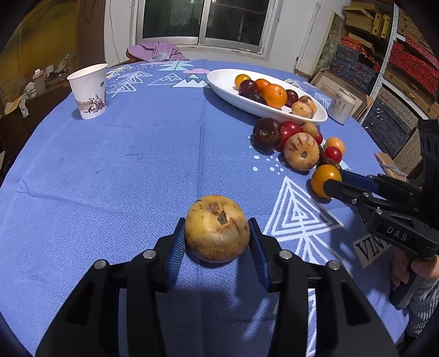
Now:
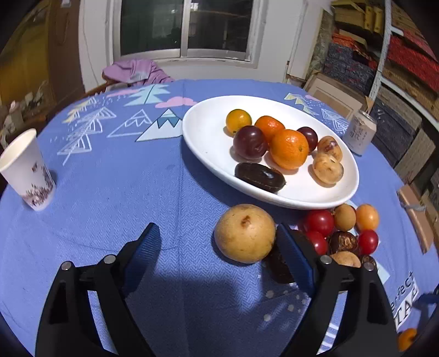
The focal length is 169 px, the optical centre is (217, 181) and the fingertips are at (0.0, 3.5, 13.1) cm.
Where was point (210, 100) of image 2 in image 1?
[225, 69]
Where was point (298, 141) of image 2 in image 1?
[278, 89]
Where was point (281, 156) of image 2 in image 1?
[267, 97]
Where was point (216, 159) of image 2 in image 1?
[226, 90]
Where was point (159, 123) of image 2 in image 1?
[187, 80]
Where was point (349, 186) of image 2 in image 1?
[316, 117]
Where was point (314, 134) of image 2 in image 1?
[295, 94]
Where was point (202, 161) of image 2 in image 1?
[217, 92]
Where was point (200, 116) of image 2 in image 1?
[217, 77]
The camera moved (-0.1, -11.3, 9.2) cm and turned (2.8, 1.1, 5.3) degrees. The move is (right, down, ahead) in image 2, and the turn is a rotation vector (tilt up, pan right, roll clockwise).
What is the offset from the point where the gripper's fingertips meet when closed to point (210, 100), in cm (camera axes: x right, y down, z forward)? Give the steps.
Match in image 1: (225, 69)
Lens distortion: too large to triangulate
Depth by eye ≈ 25.6 cm
Right of the camera ≈ -1.0 cm
Down from the camera ≈ -13.4 cm
From the fingertips = (right, down, depth) − fingertips = (-1.0, -13.4, 25.6) − (0.0, 3.5, 13.1) = (-1.0, -16.9, 12.5) cm
Would the fingertips close on that exact spot? no
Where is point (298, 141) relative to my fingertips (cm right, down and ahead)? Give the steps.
Match in image 1: (278, 89)
Lens distortion: too large to triangulate
Depth by eye ≈ 16.7 cm
Right of the camera ≈ 9.0 cm
Down from the camera ≈ -4.4 cm
From the fingertips = (right, down, depth) − fingertips = (9.0, -4.4, 16.7) − (0.0, 3.5, 13.1) = (9.0, -7.9, 3.6) cm
Would the fingertips close on that exact spot? no
